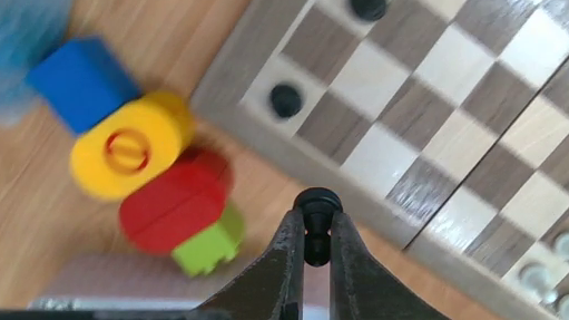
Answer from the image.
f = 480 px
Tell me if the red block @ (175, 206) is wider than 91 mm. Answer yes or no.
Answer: No.
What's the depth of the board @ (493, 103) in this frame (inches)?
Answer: Approx. 10 in.
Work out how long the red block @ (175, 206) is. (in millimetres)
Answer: Approx. 67 mm.
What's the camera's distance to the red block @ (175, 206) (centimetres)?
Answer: Approx. 26 cm.
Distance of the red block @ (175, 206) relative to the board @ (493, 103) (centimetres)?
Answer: Approx. 18 cm.
